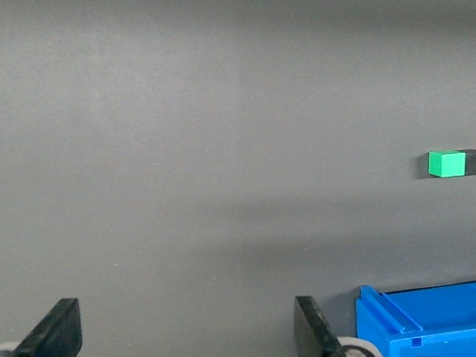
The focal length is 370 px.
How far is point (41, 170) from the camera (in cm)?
56.0
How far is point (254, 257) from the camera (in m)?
0.60
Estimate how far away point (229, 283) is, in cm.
60.1
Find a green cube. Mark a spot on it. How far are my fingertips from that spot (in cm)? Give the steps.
Where the fingertips would meet: at (188, 321), depth ≈ 16.4 cm
Green cube: at (447, 164), depth ≈ 55.8 cm
Forward = object depth - fingertip depth = 55.8 - 16.4 = 39.4 cm
Right of the fingertips ≈ 37.2 cm
Down from the fingertips ≈ -9.1 cm
Straight-line distance = √(forward² + right² + down²) = √(39.4² + 37.2² + (-9.1)²) = 54.9 cm
